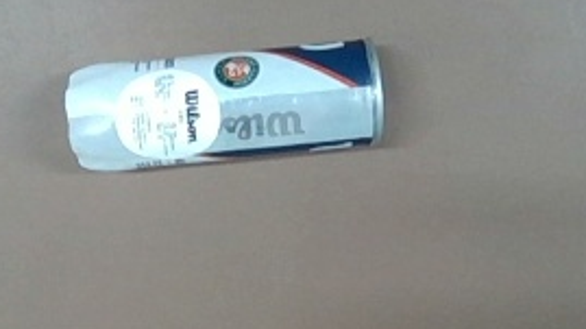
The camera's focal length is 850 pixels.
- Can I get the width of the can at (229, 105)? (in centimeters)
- about 7.3 centimeters
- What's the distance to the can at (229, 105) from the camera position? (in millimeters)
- about 561 millimeters
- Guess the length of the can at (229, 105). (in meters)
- about 0.210 meters
